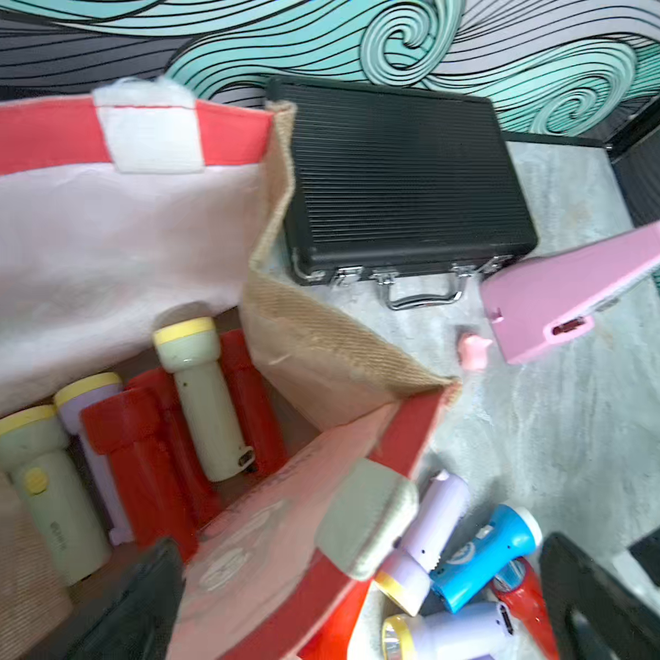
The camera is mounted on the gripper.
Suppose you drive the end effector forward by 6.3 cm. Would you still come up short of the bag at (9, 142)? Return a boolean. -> true
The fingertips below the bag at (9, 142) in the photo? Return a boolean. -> true
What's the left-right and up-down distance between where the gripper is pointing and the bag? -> 13.6 cm to the left, 8.6 cm up
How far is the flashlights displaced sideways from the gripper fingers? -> 12.2 cm to the left
